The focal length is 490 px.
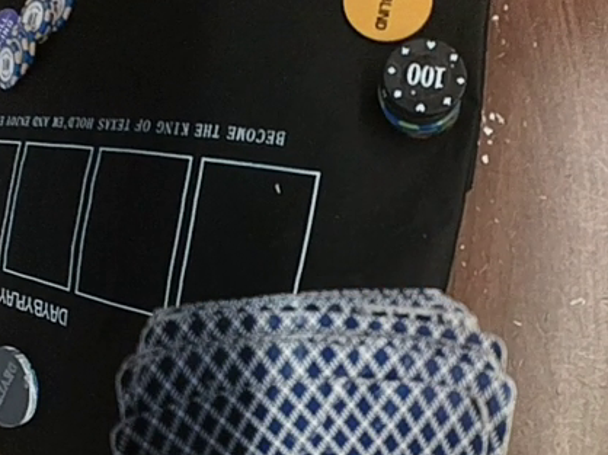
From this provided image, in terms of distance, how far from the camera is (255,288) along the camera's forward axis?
0.848ft

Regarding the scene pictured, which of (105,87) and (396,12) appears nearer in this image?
(396,12)

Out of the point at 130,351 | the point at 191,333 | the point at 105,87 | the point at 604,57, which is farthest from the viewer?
the point at 105,87

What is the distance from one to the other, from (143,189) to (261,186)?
0.251 feet

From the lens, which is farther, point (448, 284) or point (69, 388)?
point (69, 388)

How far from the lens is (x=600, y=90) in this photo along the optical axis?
222 mm

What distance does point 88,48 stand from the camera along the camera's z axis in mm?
309

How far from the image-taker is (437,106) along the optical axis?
210 millimetres

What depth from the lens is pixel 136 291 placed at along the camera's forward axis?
0.280 m

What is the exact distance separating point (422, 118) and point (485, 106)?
0.161 feet

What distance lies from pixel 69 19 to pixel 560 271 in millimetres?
366

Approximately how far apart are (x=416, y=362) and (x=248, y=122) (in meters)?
0.225

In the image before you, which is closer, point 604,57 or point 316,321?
point 316,321

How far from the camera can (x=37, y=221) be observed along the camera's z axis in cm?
30.7

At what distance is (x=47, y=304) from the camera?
29.9 cm

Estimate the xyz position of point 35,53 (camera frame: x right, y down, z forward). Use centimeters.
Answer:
(-20.6, -13.8, 32.5)

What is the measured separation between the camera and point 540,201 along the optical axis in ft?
0.744

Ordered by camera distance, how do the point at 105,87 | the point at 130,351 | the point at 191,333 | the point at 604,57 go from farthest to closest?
the point at 105,87, the point at 130,351, the point at 604,57, the point at 191,333

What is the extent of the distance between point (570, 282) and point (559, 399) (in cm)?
6.0

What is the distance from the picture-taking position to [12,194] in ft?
1.041

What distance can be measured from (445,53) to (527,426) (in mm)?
188

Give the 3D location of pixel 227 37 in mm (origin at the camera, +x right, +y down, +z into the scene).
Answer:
(-46, -115, 278)

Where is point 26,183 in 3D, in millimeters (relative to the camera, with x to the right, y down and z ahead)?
(-199, -34, 314)
